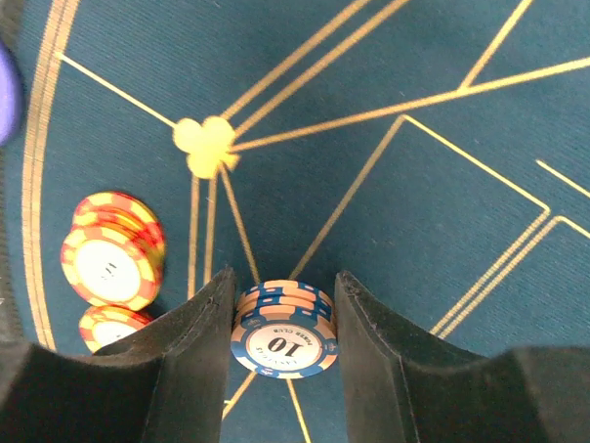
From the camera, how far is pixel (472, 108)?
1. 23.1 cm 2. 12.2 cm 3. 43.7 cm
2
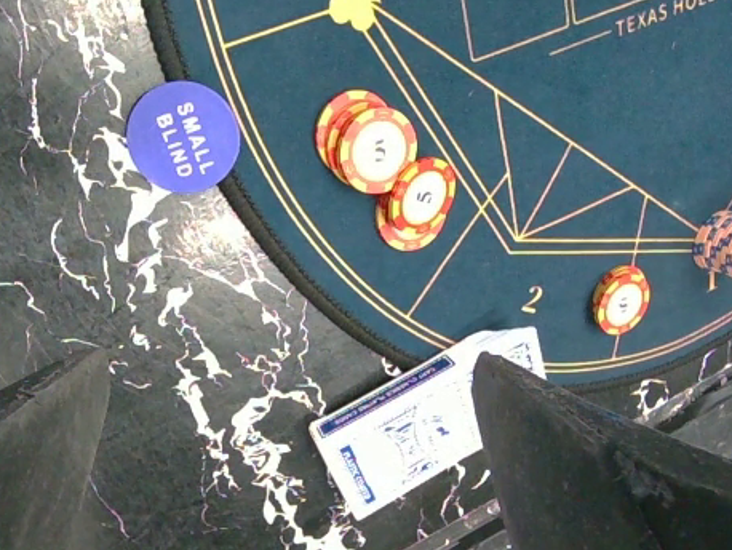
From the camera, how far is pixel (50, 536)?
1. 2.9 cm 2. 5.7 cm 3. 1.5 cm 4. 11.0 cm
4
